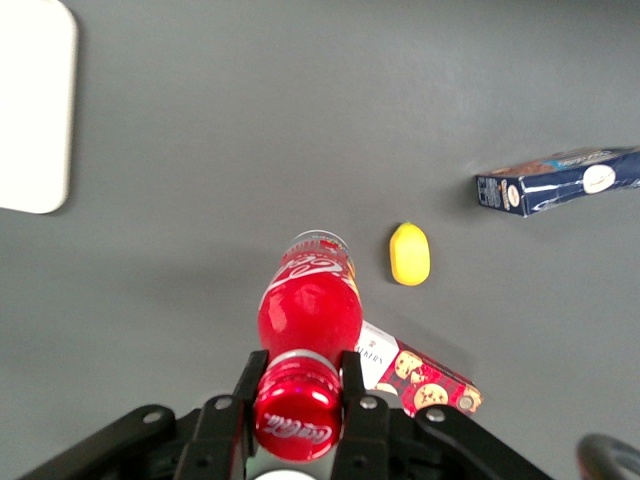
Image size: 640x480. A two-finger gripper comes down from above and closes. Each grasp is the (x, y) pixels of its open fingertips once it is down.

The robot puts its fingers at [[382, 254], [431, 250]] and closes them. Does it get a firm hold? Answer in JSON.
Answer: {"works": true}

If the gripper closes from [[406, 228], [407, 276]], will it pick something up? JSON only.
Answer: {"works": false, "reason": "too_narrow"}

